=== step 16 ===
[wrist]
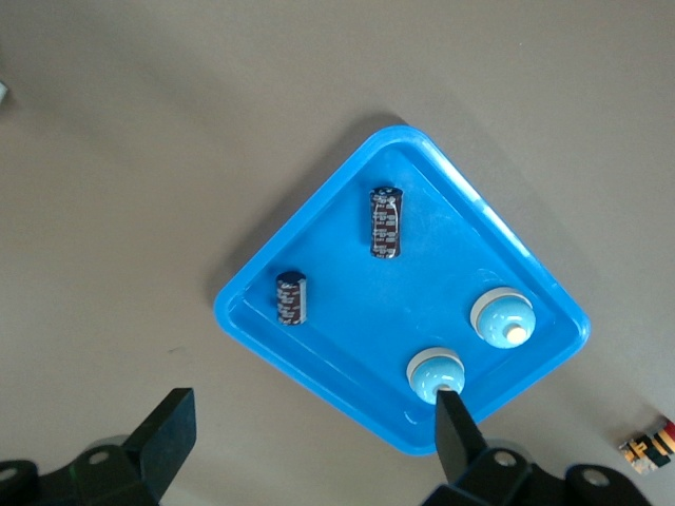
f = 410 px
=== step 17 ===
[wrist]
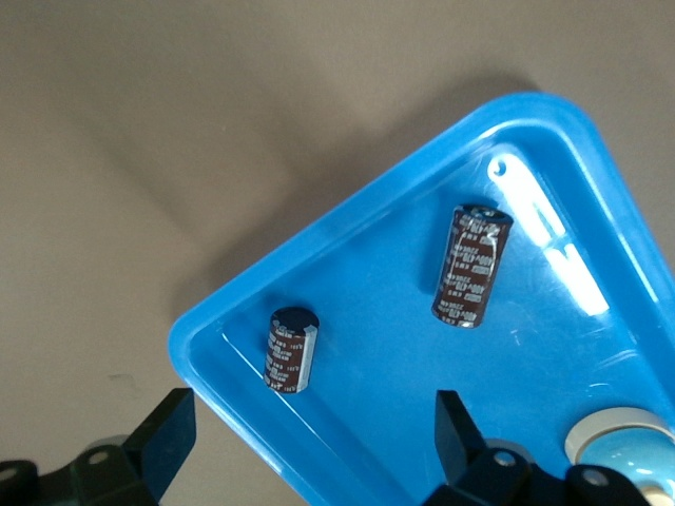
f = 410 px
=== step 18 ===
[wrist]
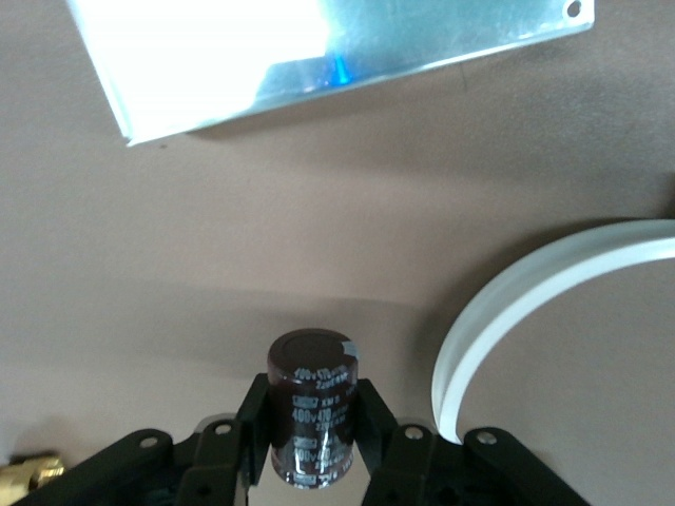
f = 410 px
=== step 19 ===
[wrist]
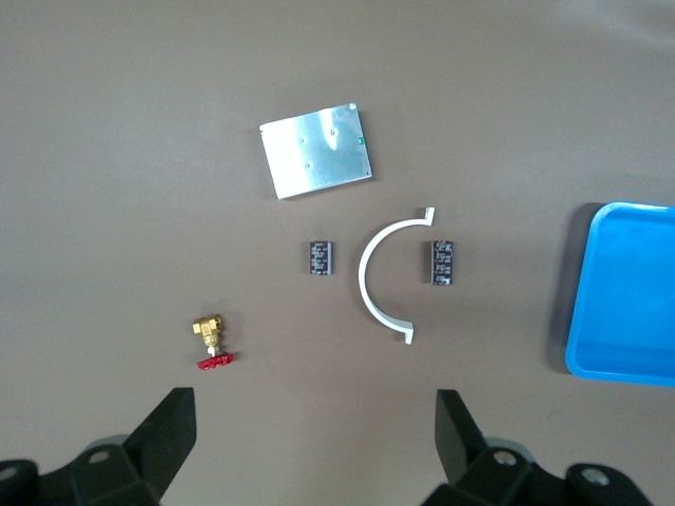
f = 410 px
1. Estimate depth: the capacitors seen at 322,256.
Roughly 572 mm from the viewpoint.
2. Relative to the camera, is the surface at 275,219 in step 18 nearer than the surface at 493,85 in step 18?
Nope.
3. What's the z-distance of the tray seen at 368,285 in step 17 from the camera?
247 mm.
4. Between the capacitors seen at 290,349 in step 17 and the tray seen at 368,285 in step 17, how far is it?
My estimate is 60 mm.
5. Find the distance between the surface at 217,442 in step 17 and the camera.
That's 320 mm.
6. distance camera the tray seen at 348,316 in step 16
Roughly 438 mm from the viewpoint.
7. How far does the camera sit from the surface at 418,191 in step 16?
Close to 384 mm.
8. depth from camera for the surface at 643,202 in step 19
About 596 mm from the camera.
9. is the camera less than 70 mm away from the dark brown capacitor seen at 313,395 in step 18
Nope.
